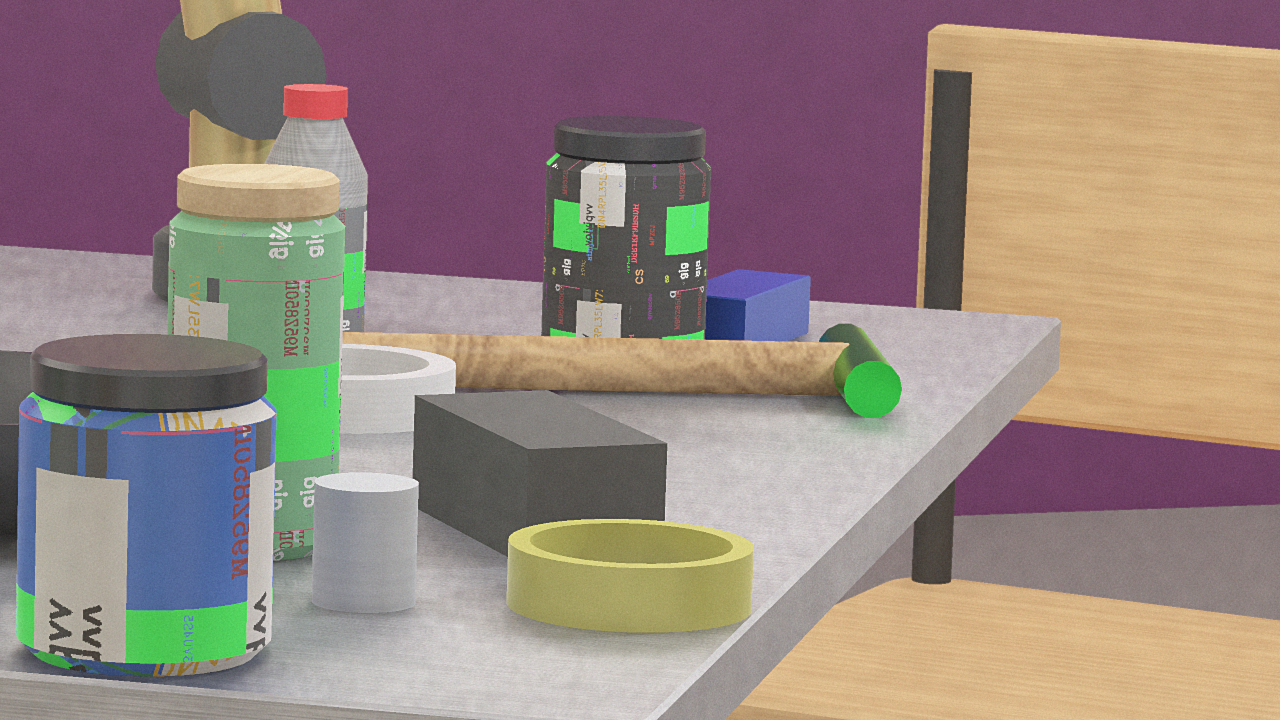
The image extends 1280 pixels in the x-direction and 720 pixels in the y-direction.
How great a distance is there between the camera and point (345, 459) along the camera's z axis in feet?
7.009

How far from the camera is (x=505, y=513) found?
1.943m

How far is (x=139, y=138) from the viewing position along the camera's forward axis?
5.737 meters

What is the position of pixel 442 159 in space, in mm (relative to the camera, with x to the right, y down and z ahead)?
(-233, -236, 5864)

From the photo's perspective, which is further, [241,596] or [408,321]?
[408,321]

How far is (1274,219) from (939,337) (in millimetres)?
877

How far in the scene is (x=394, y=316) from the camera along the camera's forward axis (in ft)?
8.312

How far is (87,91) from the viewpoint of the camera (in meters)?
5.707

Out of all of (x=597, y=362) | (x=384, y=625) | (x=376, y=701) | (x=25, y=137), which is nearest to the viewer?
(x=376, y=701)

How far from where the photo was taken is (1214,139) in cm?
336.7

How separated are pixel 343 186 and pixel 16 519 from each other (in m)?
0.435

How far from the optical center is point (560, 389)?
2.323 metres

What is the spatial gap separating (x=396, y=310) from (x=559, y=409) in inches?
21.80

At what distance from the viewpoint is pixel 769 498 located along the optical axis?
2082 millimetres

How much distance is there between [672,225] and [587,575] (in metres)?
0.575

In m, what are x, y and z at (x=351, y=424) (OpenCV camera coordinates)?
(-0.127, 0.028, 2.197)

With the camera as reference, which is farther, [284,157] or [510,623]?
[284,157]
